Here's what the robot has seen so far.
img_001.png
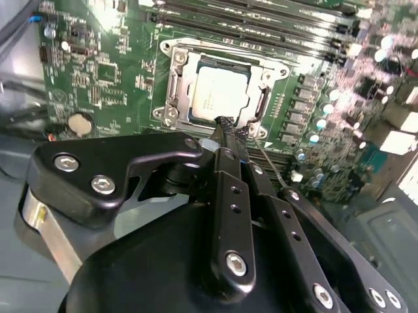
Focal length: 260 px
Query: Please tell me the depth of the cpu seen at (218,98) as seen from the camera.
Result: roughly 21.0 cm
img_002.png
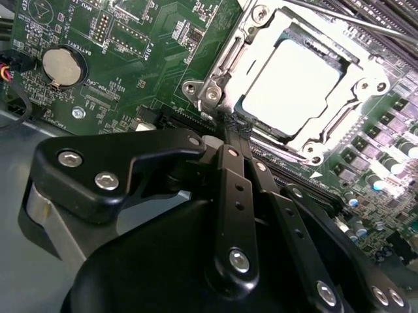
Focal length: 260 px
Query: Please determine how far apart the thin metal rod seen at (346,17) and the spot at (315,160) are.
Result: roughly 8.4 cm
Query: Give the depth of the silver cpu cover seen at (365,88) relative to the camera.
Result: roughly 14.1 cm
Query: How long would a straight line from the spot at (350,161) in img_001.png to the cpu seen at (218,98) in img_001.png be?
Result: roughly 14.5 cm
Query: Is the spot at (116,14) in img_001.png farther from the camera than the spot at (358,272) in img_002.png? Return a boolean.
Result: true
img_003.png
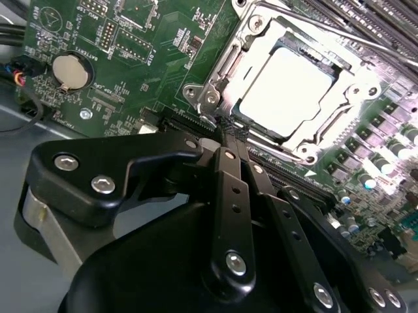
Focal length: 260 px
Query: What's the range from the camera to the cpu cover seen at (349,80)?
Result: roughly 14.5 cm
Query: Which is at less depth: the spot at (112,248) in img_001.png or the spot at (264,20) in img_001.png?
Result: the spot at (112,248) in img_001.png
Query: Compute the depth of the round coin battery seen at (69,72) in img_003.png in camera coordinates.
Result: roughly 14.8 cm
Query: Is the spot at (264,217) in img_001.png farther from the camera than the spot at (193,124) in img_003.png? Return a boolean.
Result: false
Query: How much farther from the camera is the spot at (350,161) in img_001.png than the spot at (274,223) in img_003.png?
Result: 16.3 cm
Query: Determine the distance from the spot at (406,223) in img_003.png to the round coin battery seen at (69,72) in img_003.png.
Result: roughly 26.5 cm
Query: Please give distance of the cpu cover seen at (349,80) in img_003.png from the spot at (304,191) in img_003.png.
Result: roughly 8.3 cm
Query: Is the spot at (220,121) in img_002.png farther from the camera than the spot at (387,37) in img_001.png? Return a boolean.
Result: false
